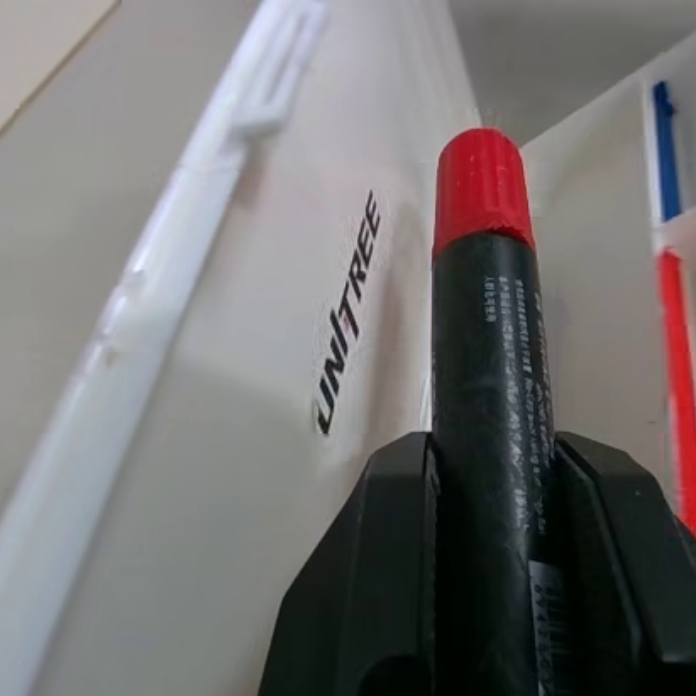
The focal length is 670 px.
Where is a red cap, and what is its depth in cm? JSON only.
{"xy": [483, 178], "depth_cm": 11.7}
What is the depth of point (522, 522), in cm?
8.1
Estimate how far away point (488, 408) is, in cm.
9.1
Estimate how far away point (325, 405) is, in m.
0.11
